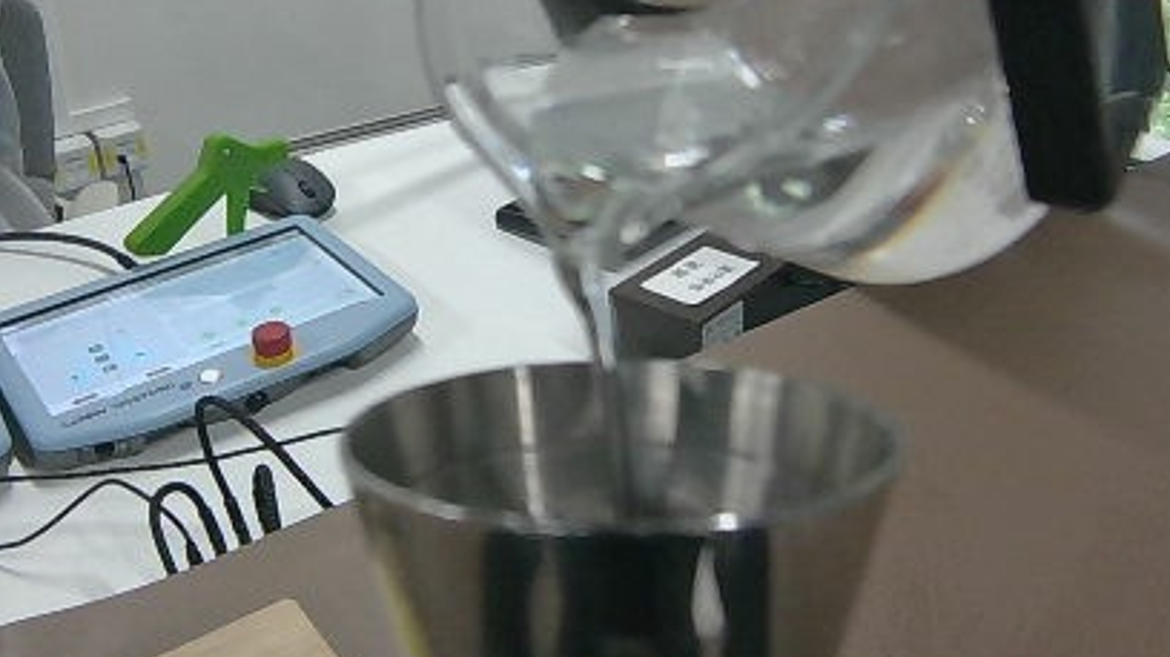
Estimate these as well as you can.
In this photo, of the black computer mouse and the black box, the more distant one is the black computer mouse.
